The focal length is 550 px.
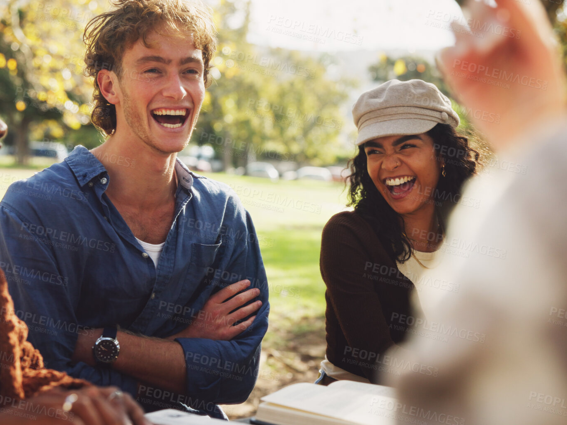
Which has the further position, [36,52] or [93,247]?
[36,52]

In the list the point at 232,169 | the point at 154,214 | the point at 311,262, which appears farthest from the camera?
the point at 232,169

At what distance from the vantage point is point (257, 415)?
1.68 metres

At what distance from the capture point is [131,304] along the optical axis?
256 cm

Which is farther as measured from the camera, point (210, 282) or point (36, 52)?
point (36, 52)

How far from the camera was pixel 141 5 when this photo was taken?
9.58 ft

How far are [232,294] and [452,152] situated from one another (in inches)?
60.8

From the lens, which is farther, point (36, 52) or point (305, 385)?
point (36, 52)

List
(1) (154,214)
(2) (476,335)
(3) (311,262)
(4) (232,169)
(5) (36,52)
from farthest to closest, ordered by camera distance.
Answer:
(4) (232,169) > (3) (311,262) > (5) (36,52) > (1) (154,214) > (2) (476,335)

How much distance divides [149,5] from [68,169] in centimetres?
98

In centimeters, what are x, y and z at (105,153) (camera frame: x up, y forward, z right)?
(31, 290, -94)

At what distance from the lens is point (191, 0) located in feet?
10.7

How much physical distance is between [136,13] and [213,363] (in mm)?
1850

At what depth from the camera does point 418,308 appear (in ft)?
9.80

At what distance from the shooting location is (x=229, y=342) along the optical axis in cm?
263

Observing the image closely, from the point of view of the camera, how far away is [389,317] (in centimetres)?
304

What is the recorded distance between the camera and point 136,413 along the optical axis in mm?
1391

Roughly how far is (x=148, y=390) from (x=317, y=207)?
18067mm

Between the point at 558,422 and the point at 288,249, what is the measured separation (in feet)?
43.1

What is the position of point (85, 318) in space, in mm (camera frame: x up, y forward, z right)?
(-483, 2504, -902)

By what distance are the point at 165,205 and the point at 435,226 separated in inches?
61.7

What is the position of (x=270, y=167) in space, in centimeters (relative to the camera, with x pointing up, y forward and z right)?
(418, 5177, -121)

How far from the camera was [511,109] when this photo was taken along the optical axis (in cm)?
93
